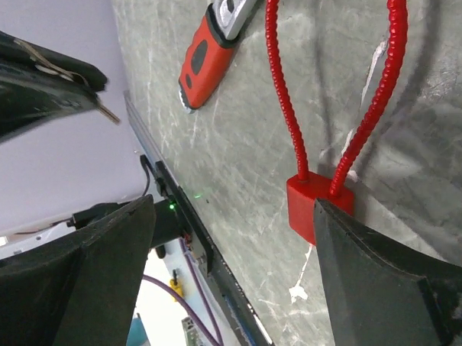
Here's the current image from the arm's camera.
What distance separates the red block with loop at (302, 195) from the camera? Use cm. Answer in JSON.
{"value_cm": 16.6}

